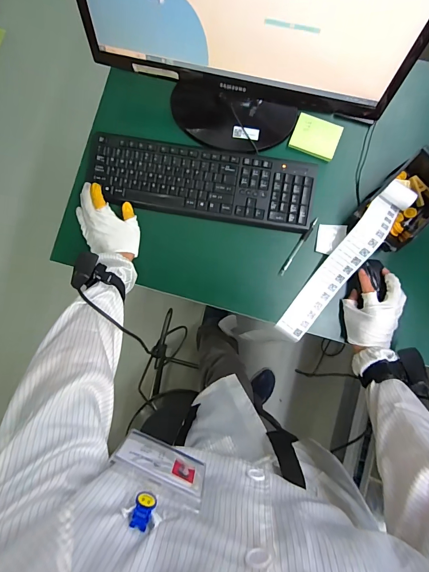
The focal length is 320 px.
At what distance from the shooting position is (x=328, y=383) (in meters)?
1.162

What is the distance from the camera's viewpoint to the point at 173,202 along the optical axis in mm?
584

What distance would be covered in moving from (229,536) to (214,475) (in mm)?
87

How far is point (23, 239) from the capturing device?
4.706ft

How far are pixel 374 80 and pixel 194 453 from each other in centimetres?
55.6

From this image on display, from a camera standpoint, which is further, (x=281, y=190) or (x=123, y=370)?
(x=123, y=370)

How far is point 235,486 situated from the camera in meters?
0.349

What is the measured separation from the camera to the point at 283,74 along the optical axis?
18.14 inches

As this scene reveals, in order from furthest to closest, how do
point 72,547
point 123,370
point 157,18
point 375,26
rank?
point 123,370, point 157,18, point 375,26, point 72,547

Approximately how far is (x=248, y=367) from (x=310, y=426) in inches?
11.18

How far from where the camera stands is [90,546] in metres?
0.238

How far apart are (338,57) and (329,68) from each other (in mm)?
18

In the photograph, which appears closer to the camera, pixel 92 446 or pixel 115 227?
pixel 92 446

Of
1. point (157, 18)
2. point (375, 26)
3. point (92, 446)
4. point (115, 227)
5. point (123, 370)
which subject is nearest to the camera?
point (92, 446)

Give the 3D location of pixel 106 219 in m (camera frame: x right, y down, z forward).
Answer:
(-0.190, -0.119, 0.554)

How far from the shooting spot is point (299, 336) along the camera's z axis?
0.598m

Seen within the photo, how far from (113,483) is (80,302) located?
235 mm

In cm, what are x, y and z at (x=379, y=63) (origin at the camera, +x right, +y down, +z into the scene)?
(22.8, -30.9, 42.1)

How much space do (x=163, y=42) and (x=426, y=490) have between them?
2.236 ft

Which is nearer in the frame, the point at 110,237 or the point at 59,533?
the point at 59,533

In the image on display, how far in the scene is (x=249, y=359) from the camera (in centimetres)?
121.0

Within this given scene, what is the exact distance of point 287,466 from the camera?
46.4 cm

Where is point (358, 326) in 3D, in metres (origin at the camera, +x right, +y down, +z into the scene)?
(0.241, 0.065, 0.552)
